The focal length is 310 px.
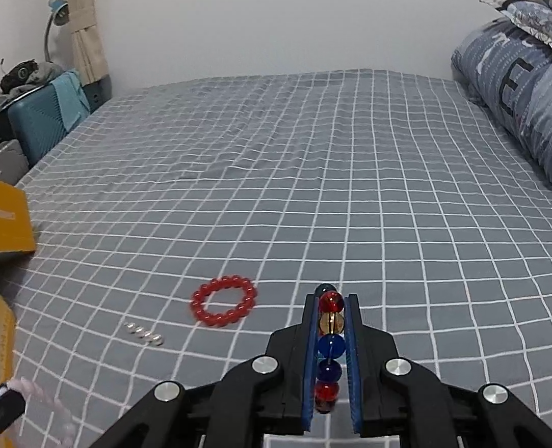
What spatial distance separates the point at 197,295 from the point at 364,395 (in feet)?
1.04

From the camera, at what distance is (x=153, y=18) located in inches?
38.86

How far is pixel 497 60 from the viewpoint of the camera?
59.1 cm

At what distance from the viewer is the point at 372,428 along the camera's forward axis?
0.188ft

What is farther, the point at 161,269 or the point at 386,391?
the point at 161,269

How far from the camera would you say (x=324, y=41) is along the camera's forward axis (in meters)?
0.95

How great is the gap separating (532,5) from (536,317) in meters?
0.79

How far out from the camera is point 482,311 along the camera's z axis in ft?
0.91

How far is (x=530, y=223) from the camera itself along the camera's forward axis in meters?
0.38

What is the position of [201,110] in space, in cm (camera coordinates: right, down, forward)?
(-24.3, -35.2, 92.4)

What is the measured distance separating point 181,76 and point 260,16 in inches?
15.43

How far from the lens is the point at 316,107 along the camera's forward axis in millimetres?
842

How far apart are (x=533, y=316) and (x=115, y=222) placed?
2.115ft

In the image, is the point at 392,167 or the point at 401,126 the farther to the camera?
the point at 401,126

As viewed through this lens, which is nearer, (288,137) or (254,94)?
(288,137)

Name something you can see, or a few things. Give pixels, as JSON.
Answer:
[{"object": "multicolour bracelet", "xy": [329, 345]}]

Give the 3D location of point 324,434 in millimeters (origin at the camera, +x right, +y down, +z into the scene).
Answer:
(32, 174, 215)

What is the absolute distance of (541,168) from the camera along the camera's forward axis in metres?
0.52
